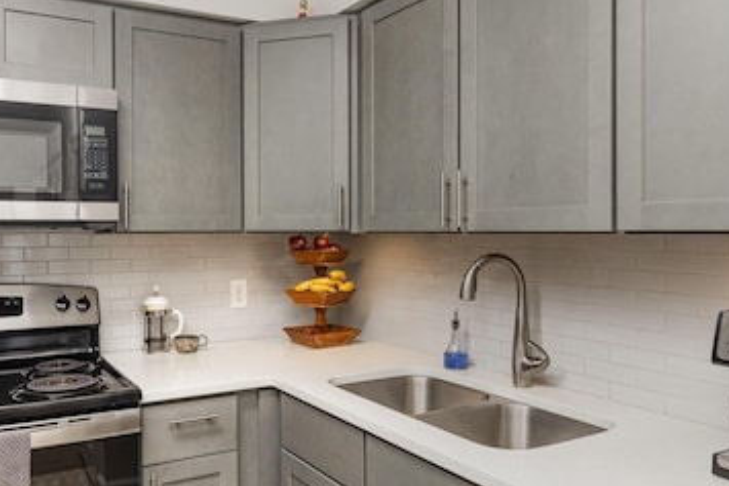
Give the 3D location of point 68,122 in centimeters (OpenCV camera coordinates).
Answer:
(-95, -39, 199)

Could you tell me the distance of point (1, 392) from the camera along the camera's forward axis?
1839mm

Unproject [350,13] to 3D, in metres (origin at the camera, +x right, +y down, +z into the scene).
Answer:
(-0.06, -0.86, 2.43)

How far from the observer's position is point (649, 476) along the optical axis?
136 cm

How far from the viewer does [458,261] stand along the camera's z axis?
7.92 ft

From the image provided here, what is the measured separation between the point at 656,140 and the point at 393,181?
3.04 ft

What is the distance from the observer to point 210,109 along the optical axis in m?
2.35

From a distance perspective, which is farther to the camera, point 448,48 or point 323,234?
point 323,234

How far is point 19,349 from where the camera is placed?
2.18m

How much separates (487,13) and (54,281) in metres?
1.75

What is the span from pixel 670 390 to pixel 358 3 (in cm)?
160

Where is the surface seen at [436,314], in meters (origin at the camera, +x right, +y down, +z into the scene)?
(0.26, 0.27, 2.51)

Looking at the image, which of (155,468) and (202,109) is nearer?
(155,468)

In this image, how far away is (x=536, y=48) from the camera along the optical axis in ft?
5.49

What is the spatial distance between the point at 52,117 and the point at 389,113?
1096 mm

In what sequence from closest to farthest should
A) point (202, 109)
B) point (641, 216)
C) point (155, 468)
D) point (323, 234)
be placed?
1. point (641, 216)
2. point (155, 468)
3. point (202, 109)
4. point (323, 234)

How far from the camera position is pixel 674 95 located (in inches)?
54.8

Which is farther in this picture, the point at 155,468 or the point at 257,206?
the point at 257,206

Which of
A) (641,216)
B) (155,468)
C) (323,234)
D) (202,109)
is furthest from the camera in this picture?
(323,234)

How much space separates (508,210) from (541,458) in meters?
0.65

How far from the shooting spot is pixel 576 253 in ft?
6.61

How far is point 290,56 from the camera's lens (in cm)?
240

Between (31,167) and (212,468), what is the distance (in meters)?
1.11
